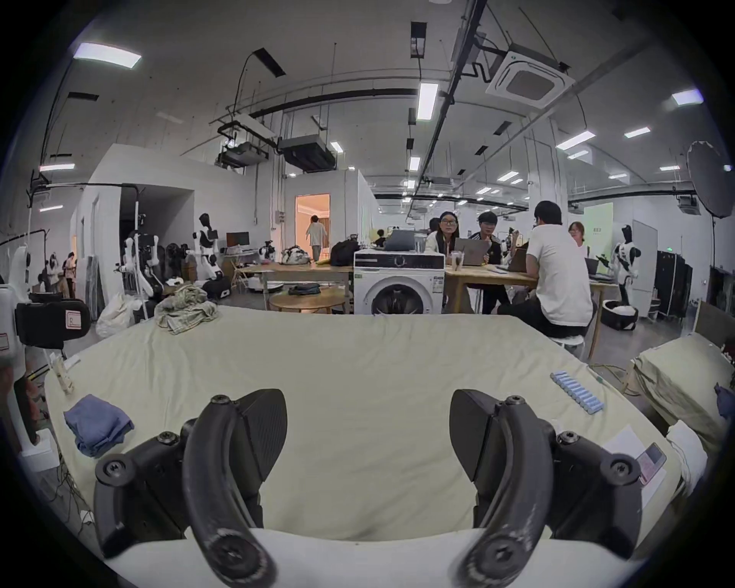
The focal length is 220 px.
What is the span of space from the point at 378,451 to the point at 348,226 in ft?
20.700

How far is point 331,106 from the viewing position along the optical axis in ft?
15.756

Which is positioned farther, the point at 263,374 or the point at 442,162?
the point at 442,162

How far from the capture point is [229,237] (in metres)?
4.533

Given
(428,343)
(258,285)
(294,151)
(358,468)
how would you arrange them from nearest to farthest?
(358,468)
(428,343)
(258,285)
(294,151)

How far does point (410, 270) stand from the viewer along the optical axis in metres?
1.345

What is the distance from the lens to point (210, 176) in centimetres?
397.6

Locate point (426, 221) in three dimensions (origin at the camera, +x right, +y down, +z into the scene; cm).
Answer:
(223.1, -274.4, 777.5)

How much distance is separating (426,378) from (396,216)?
816.9cm

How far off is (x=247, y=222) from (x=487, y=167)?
28.575ft

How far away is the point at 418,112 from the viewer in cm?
303.0

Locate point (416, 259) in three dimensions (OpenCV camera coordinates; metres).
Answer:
(0.308, -0.216, 1.329)

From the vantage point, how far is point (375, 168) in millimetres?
7667

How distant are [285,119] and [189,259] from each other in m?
4.779

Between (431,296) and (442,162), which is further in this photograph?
(442,162)

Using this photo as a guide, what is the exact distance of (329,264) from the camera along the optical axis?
170.5 cm

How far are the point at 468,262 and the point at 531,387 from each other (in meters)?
1.405

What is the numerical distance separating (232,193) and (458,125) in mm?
7459

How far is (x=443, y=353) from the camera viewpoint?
65.9 centimetres

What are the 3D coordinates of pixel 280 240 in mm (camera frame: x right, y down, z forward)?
(-2641, -1624, 6183)

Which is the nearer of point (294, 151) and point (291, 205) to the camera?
point (294, 151)

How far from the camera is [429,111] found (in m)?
2.971

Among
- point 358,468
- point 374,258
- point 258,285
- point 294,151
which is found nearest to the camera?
point 358,468
